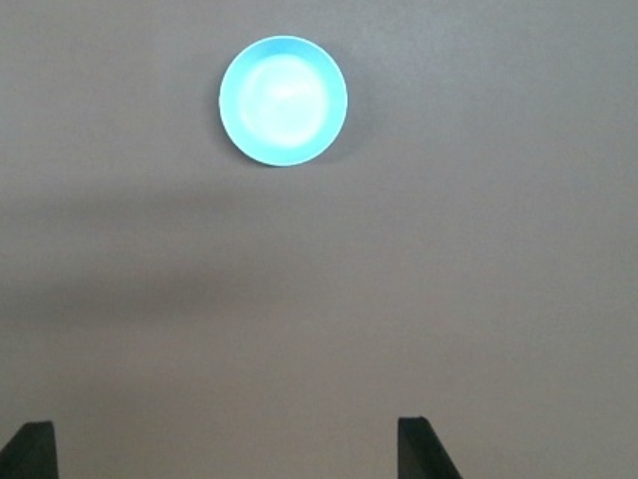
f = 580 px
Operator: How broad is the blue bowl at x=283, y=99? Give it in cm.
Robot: 12.4 cm
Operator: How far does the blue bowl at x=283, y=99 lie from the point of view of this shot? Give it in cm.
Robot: 57.7 cm
